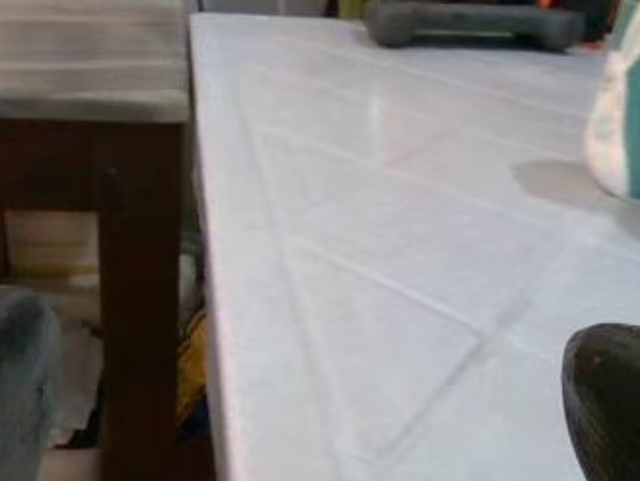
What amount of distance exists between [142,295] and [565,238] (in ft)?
1.131

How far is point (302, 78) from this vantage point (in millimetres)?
597

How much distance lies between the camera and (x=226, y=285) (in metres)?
0.298

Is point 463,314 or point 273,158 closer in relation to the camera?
point 463,314

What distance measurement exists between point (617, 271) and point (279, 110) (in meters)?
0.248

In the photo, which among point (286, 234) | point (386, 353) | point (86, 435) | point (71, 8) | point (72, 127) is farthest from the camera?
point (86, 435)

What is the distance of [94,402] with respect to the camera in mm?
945

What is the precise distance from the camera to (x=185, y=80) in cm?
55.3

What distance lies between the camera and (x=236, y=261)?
0.316 m

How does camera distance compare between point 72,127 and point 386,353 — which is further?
point 72,127

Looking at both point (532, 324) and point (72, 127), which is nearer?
point (532, 324)

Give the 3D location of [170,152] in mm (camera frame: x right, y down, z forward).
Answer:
(-103, -59, 538)

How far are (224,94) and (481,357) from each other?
32.4cm

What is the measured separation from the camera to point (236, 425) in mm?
223

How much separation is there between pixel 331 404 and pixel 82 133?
1.137ft

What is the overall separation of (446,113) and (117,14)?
354 millimetres

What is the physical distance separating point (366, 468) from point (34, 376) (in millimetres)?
141

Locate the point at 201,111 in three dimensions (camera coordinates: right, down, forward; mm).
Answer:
(-76, -81, 503)

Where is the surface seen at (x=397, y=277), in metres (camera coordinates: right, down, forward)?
(0.030, 0.015, 0.318)

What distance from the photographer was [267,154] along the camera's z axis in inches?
17.27

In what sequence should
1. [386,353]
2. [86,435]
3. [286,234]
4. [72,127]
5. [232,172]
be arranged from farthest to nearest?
[86,435] → [72,127] → [232,172] → [286,234] → [386,353]

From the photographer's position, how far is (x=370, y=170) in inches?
16.96

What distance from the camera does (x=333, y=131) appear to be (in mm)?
487
